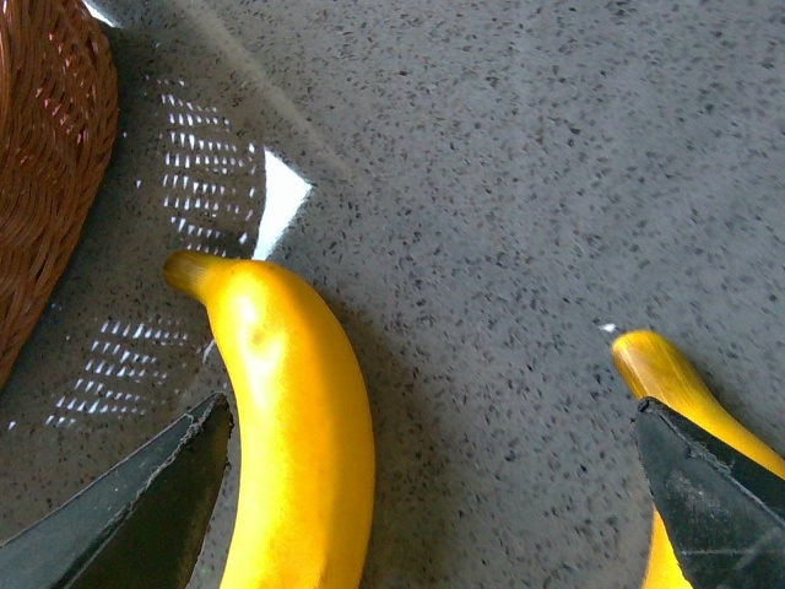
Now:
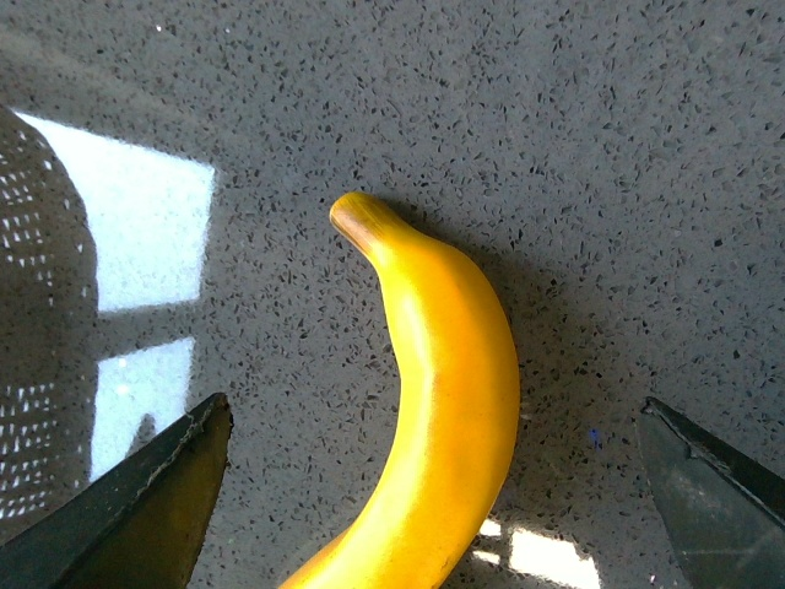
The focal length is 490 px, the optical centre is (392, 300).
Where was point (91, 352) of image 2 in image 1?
hidden
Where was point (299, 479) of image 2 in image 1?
out of view
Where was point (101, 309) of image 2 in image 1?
hidden
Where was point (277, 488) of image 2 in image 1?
out of view
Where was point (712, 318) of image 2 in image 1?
out of view
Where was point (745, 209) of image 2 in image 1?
out of view
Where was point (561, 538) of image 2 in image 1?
out of view
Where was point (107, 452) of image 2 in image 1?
hidden
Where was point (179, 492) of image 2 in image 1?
on the gripper
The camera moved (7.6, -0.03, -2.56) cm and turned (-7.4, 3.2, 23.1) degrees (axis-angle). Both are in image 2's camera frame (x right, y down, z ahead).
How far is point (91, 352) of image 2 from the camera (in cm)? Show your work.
Match in image 1: hidden, so can't triangulate
Estimated depth: about 20.7 cm
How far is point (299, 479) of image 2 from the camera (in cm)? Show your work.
Match in image 1: out of view, so can't triangulate
Estimated depth: about 19.0 cm
